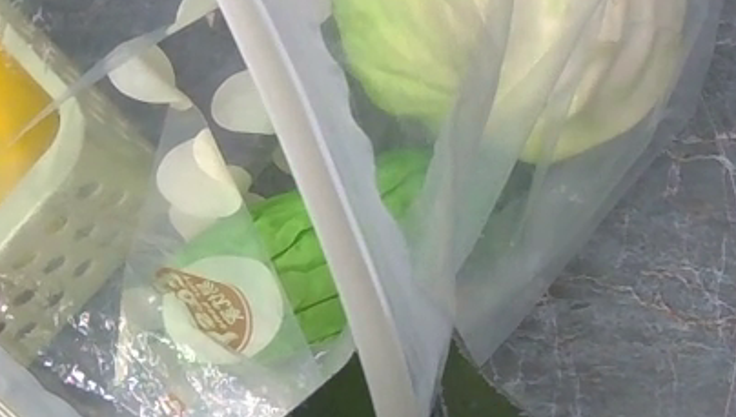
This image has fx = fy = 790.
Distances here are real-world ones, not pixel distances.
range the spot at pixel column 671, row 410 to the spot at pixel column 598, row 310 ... 3.9 cm
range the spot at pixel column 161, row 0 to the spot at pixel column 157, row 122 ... 12.2 cm
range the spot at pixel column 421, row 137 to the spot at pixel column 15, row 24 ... 12.6 cm
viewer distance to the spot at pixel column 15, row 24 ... 23.5 cm
